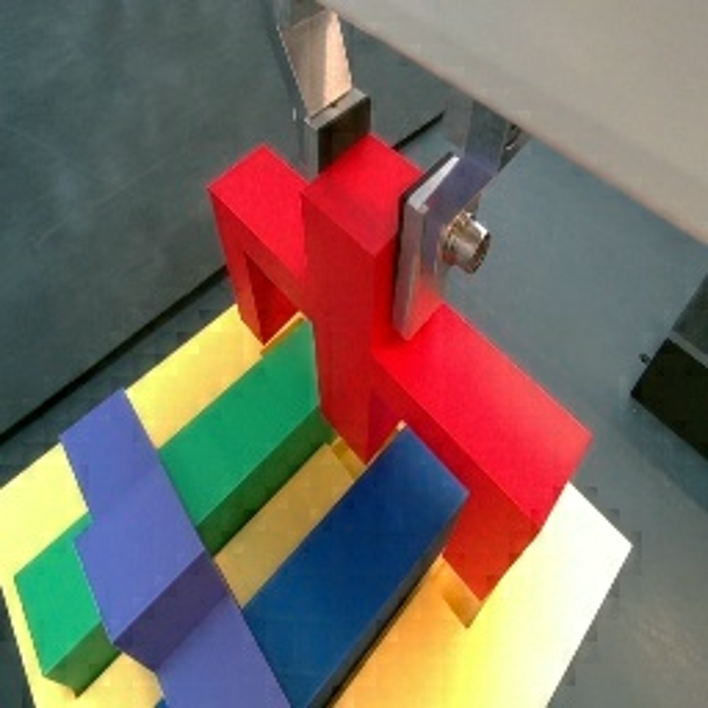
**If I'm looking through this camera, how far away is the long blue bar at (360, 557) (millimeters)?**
About 177 mm from the camera.

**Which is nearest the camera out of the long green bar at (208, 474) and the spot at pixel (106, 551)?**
That would be the spot at pixel (106, 551).

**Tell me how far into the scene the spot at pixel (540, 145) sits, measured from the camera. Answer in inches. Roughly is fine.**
It's 18 in away.

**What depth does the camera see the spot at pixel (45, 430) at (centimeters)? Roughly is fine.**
30 cm from the camera.

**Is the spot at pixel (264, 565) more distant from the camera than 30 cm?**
Nope

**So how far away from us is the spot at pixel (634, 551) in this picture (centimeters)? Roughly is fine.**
26 cm, roughly.

